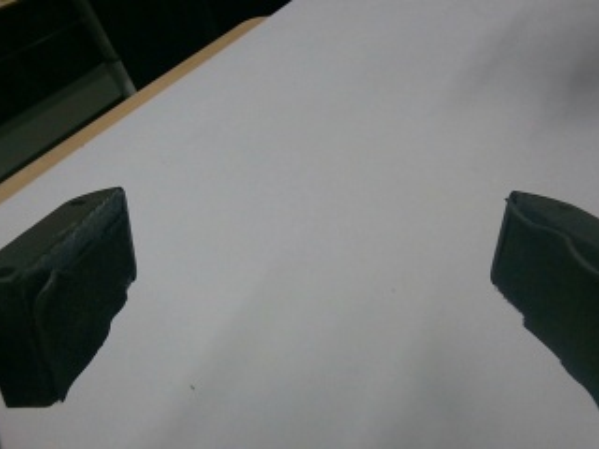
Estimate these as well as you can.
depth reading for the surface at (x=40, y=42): 146 cm
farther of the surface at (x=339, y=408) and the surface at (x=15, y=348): the surface at (x=339, y=408)
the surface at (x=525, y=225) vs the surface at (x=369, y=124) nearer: the surface at (x=525, y=225)
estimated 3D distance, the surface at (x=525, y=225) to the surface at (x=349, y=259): 13 cm
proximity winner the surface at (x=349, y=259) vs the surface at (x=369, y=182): the surface at (x=349, y=259)
